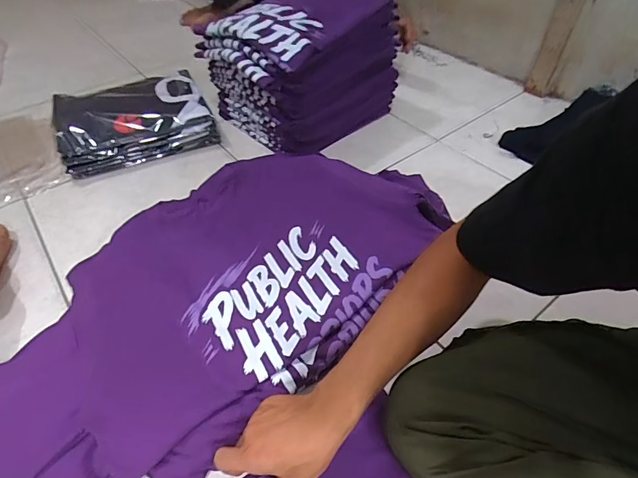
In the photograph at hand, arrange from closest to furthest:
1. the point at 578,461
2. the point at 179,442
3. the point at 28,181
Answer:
the point at 578,461, the point at 179,442, the point at 28,181

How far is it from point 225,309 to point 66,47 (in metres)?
1.029

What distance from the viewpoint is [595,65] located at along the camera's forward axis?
826 millimetres

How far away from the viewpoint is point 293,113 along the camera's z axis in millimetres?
744

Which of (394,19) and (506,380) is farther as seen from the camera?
(394,19)

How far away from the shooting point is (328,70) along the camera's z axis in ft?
2.354

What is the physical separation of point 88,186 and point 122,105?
7.31 inches

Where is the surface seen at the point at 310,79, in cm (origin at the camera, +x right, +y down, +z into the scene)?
(-1.5, -29.5, 72.0)

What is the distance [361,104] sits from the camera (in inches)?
31.59

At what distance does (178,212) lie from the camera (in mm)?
632

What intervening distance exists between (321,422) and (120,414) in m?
0.236

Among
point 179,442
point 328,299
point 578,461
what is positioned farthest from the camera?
point 328,299

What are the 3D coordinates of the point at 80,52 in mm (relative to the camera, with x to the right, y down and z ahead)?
(-664, -520, 1083)

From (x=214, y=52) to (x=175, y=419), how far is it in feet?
2.108

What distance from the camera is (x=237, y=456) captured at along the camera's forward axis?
39.2 cm

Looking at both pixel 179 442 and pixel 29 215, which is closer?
pixel 179 442

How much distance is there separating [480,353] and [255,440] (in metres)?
0.254

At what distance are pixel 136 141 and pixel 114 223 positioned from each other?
209 millimetres

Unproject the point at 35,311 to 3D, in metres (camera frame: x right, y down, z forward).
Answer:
(-0.434, 0.111, 0.594)

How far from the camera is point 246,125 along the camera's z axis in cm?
89.2

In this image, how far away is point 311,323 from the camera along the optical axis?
52.2 centimetres

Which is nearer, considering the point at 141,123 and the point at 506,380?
the point at 506,380

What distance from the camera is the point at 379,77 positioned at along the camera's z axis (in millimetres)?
781
